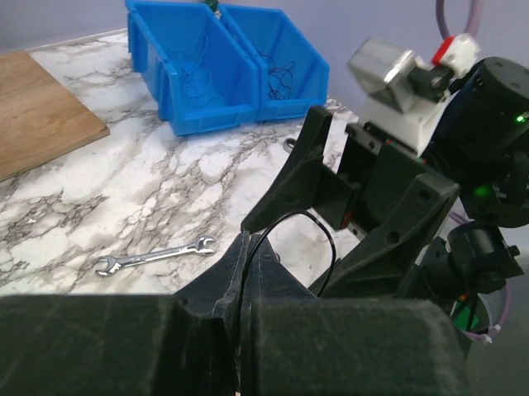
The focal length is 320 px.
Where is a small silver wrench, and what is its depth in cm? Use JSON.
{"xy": [114, 263], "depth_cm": 39.0}
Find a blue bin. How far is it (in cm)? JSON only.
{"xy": [199, 74], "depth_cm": 65.4}
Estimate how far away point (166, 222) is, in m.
0.447
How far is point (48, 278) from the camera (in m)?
0.361
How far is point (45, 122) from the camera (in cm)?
46.4
